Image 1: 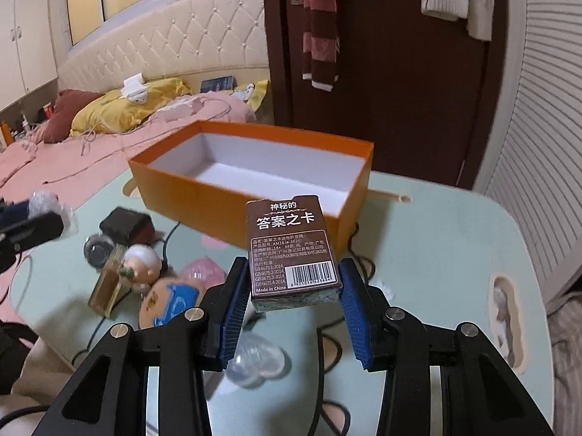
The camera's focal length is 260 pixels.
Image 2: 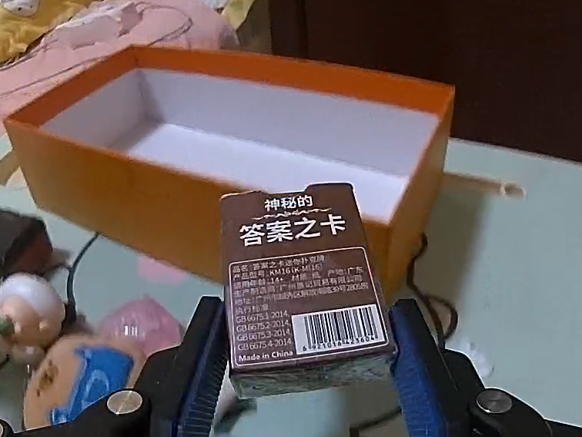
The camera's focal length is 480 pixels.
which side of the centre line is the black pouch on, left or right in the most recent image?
left

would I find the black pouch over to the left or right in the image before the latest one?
left

